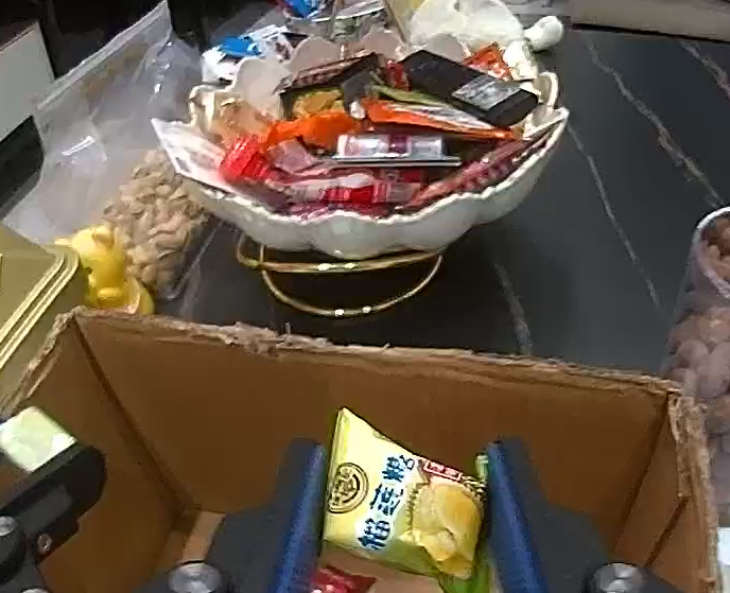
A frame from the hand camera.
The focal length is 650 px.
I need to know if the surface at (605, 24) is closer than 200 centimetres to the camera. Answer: yes
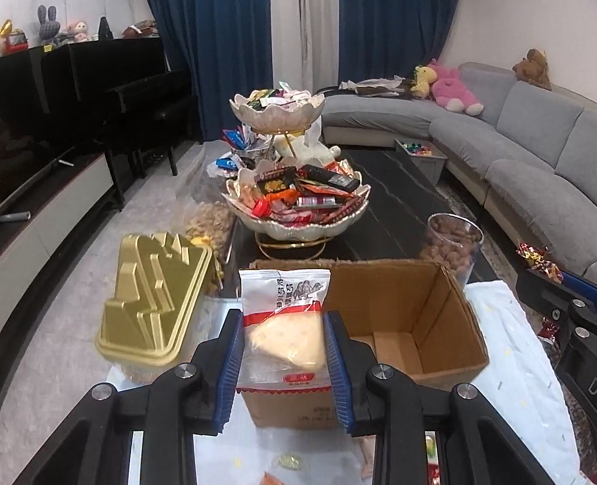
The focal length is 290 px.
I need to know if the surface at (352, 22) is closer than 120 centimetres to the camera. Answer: no
